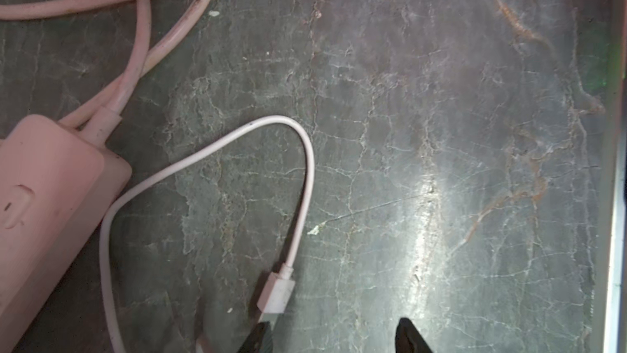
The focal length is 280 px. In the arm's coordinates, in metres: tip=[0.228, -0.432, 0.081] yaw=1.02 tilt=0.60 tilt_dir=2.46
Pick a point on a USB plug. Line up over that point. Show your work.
USB plug: pixel (276, 293)
Spot straight below the gripper: (323, 283)
Gap right in the image ~ -0.026 m
Gap up in the image ~ -0.003 m
Image right, in the arm's axes = (cos(yaw), sin(yaw)) = (cos(1.02), sin(1.02)) = (0.523, 0.852)
Image up, in the arm's axes = (-sin(yaw), cos(yaw)) = (-0.852, 0.523)
Move = gap right * image right + gap up * image up = -0.026 * (0.523, 0.852) + (-0.003) * (-0.852, 0.523) = (-0.011, -0.024) m
Goal = tip + move = (0.228, -0.432) + (-0.011, -0.024) = (0.217, -0.456) m
Length of the move = sqrt((-0.011)**2 + (-0.024)**2) = 0.026 m
Lined up before moving (within 0.02 m)? 0.026 >= 0.02, so no
